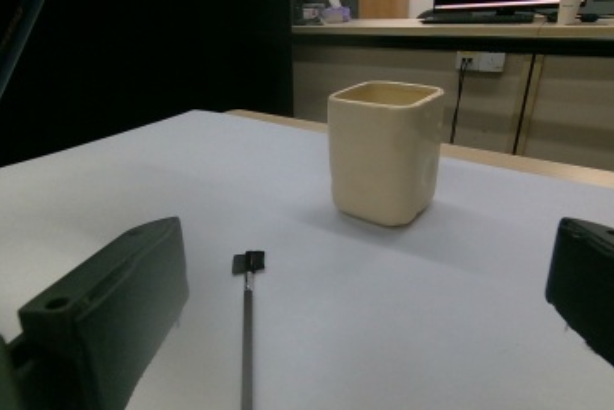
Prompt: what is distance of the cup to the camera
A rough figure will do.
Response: about 293 mm

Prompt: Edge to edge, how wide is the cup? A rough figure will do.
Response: about 97 mm

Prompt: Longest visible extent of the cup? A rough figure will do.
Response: about 139 mm

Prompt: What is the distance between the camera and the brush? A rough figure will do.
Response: about 238 mm

